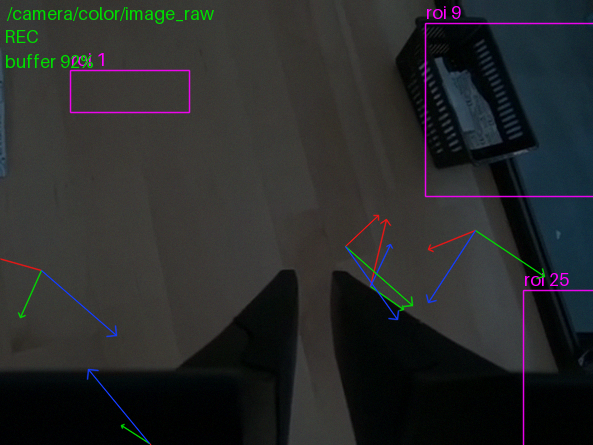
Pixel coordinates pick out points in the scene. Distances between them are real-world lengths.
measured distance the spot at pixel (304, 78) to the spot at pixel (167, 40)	13 centimeters.
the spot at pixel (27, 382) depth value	3 centimeters.
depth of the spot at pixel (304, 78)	38 centimeters.
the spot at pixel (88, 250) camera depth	26 centimeters.
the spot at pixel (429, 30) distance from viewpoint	41 centimeters.
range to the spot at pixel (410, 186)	41 centimeters.
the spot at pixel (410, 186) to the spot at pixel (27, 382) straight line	40 centimeters.
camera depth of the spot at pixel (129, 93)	30 centimeters.
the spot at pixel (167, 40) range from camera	32 centimeters.
